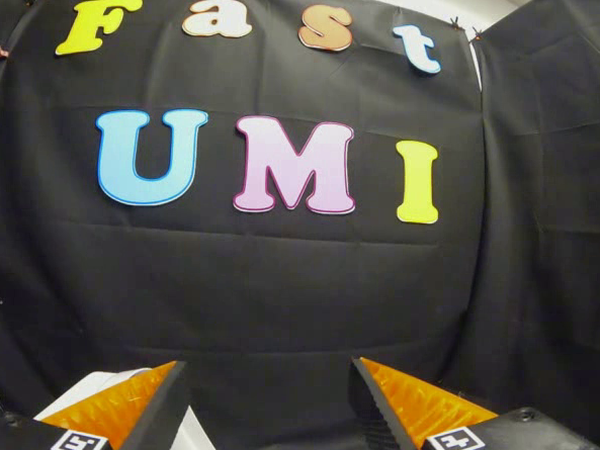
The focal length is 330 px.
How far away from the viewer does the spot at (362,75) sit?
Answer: Approximately 105.8cm.
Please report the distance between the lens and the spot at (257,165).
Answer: Approximately 92.6cm.
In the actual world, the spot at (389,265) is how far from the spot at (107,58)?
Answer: Approximately 119.2cm.
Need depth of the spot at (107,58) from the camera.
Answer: Approximately 79.8cm.
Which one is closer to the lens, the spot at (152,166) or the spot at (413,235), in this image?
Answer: The spot at (152,166).
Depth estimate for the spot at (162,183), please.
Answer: Approximately 83.8cm.
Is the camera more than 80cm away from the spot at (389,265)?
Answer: Yes.
